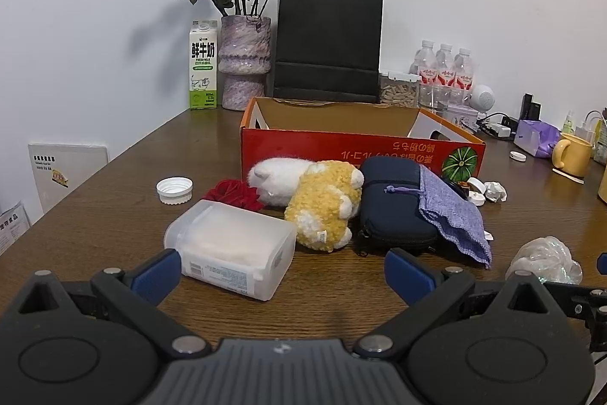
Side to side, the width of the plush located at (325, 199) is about 0.055 m.
